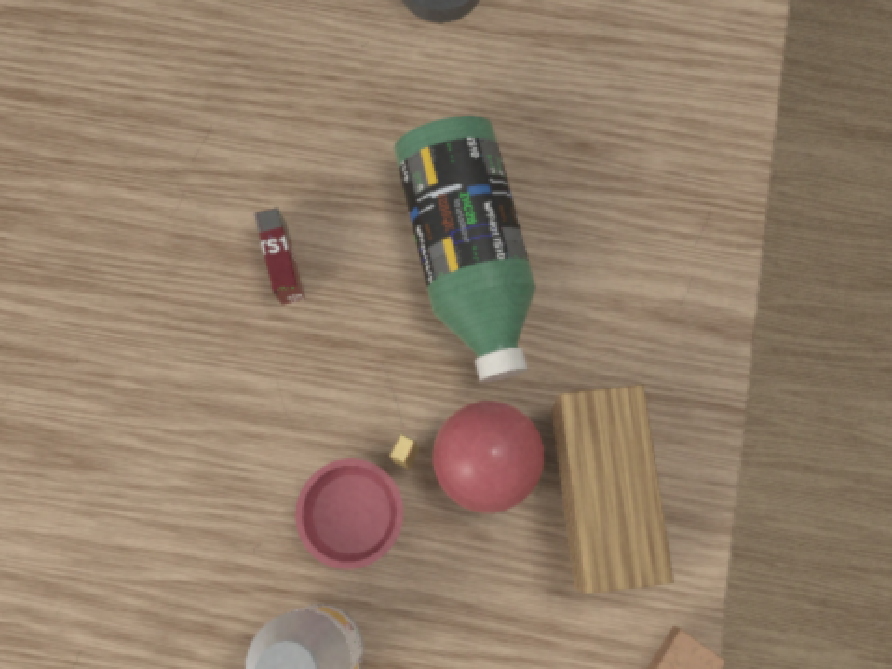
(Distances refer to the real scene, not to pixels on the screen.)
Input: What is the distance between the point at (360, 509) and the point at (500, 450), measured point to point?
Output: 11 cm
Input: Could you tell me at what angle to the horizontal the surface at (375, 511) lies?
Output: 0°
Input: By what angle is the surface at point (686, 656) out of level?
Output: 0°
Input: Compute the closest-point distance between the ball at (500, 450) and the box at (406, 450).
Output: 1 cm
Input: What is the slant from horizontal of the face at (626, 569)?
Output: 0°
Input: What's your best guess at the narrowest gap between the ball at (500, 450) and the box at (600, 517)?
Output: 1 cm
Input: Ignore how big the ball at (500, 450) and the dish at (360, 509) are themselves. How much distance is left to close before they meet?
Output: 3 cm
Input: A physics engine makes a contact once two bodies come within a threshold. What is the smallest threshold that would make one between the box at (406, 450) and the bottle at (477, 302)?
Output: 5 cm
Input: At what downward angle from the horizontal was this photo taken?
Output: 79°
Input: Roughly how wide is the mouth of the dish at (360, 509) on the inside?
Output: 6 cm
